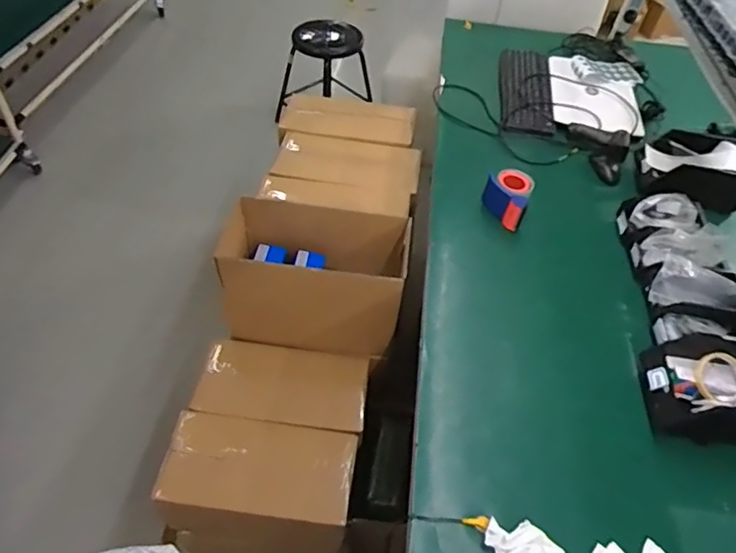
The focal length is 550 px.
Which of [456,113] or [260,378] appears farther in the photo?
[456,113]

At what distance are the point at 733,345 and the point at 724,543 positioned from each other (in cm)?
35.2

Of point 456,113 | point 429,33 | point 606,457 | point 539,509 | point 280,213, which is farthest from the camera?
point 429,33

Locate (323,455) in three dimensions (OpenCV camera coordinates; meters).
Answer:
(-0.107, 0.431, 1.314)

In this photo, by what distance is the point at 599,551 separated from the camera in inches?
32.73

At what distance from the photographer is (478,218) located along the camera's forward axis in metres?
1.335

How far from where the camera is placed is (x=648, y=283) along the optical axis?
1154mm

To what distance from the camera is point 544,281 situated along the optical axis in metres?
1.243

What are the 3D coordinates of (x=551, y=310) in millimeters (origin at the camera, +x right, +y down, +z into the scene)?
(398, 75, 1185)

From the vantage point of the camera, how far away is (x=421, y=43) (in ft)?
7.582

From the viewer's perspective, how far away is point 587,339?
1.144 m

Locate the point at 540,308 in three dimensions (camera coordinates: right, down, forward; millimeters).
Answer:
(374, 70, 1183)

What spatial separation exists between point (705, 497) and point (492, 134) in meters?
1.027

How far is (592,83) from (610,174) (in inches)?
18.22

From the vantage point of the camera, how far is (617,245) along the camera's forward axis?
1297 millimetres

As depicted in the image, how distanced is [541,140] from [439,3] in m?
0.954

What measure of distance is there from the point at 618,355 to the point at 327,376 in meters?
0.686

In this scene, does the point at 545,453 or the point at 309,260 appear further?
the point at 309,260

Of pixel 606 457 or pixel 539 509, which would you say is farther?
pixel 606 457

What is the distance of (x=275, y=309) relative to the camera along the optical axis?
53.85 inches

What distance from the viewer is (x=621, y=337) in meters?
1.144

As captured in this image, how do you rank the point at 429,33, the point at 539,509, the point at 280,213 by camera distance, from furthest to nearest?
the point at 429,33, the point at 280,213, the point at 539,509

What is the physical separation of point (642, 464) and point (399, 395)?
60.1 cm
